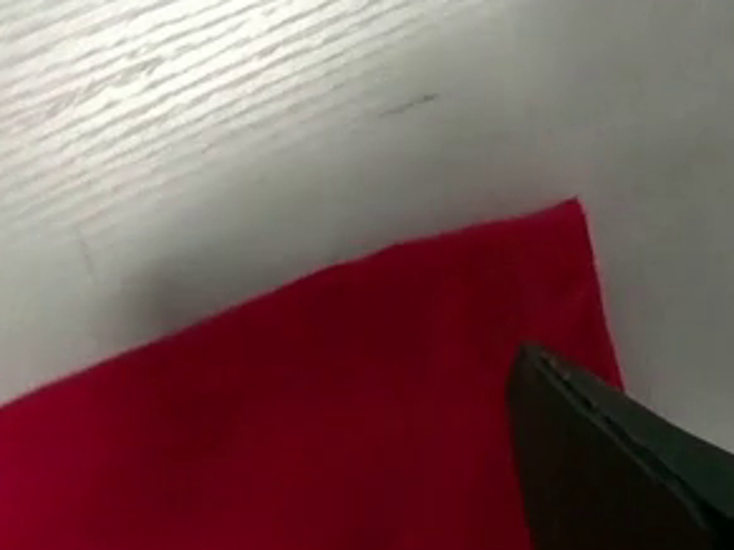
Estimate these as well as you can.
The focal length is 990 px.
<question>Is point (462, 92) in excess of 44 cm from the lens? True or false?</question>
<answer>false</answer>
